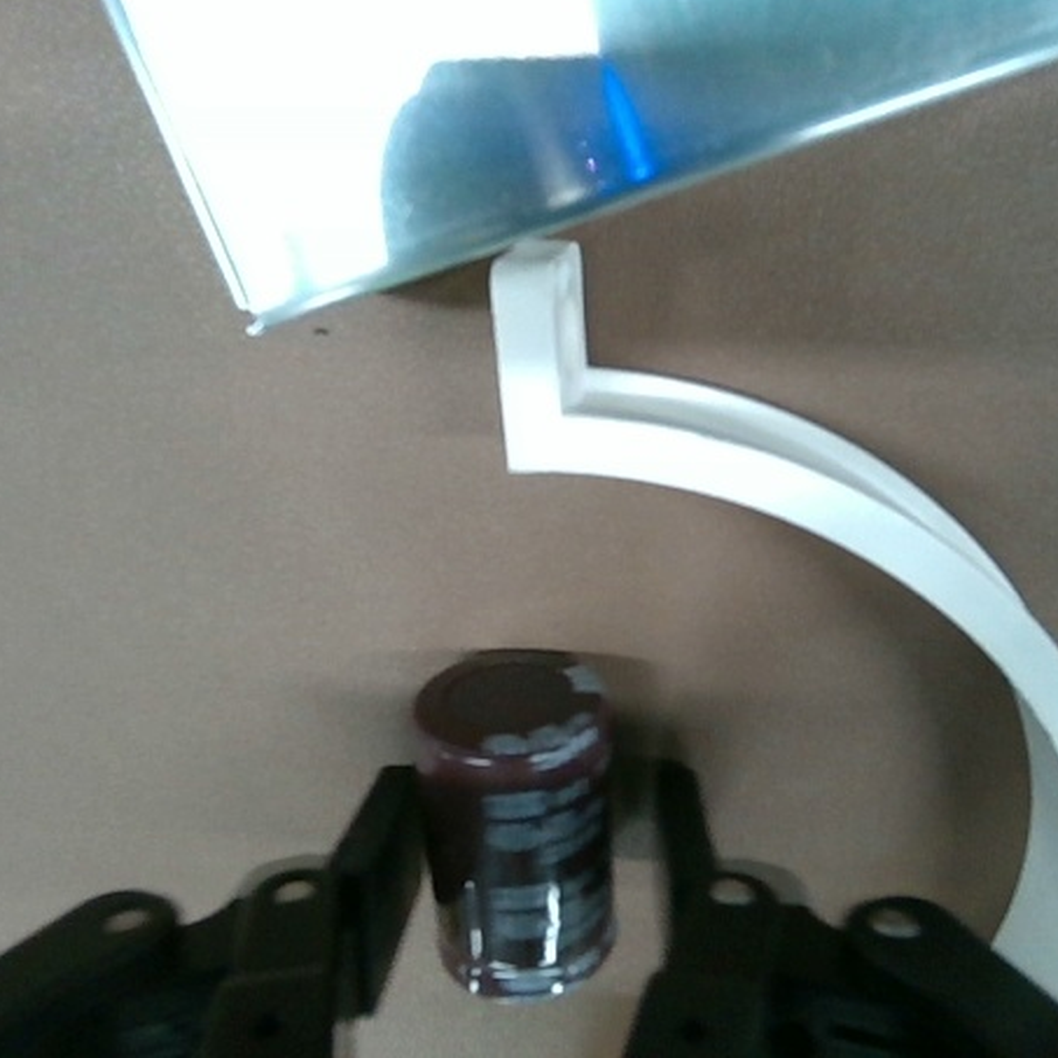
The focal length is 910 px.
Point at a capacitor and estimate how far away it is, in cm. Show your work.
Pixel: (514, 720)
Edges: (506, 649), (532, 999)
Apparent size = √((532 − 506)² + (999 − 649)²) = 351 px
Real size ≈ 5.1 cm
Depth = focal length × real size / apparent size = 910 × 5.1 / 351 = 13.2 cm
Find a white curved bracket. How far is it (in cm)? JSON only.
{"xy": [648, 428], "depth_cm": 10.9}
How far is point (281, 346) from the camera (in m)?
0.14
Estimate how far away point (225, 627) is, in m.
0.15
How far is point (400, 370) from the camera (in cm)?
13.5
